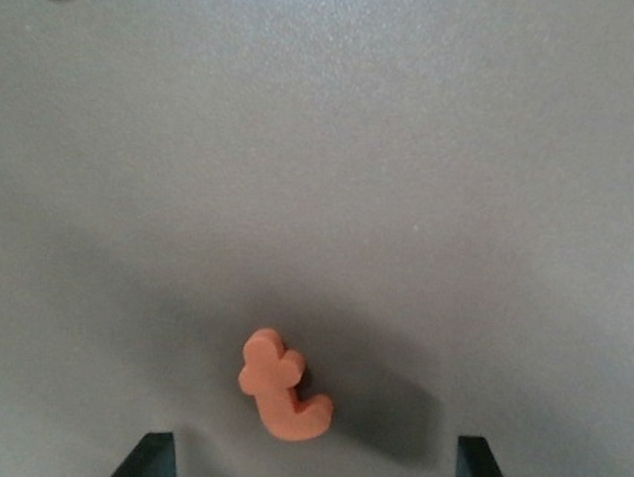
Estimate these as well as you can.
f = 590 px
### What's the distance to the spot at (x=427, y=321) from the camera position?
157 millimetres.

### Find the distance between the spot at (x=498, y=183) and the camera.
151 millimetres.

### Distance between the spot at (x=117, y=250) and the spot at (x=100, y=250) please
5 millimetres.

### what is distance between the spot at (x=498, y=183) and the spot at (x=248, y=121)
67 millimetres.

